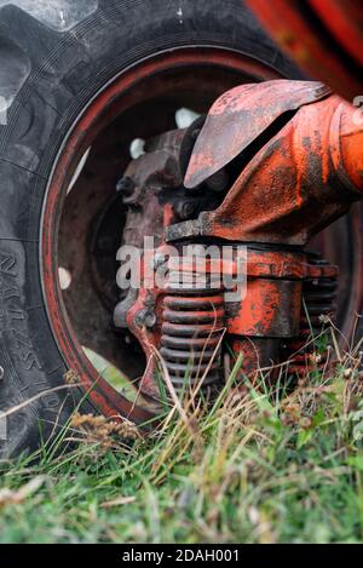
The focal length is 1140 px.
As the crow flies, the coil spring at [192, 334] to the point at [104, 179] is 0.4 metres.
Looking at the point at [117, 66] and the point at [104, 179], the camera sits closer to the point at [117, 66].
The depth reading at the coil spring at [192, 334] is 1.5 metres.
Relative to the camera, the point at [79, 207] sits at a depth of 1.8 metres.
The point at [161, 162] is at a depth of 1.7 metres.
